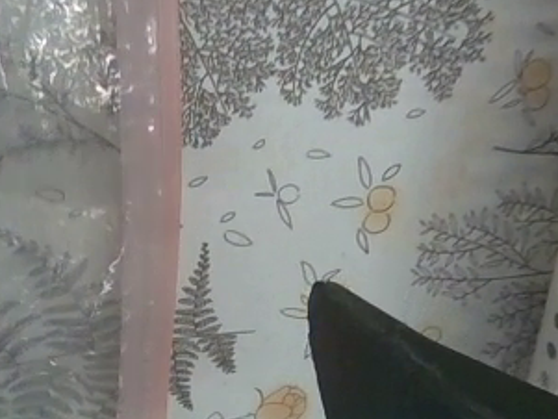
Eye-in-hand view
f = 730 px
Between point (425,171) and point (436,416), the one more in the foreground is point (436,416).
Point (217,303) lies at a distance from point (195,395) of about 4 centimeters.
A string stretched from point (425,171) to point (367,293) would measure 4 centimeters.
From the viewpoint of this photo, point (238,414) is 25 centimeters away.
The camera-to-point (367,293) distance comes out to 25 centimeters.
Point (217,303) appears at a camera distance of 23 centimeters.
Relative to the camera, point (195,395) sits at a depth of 24 centimeters.
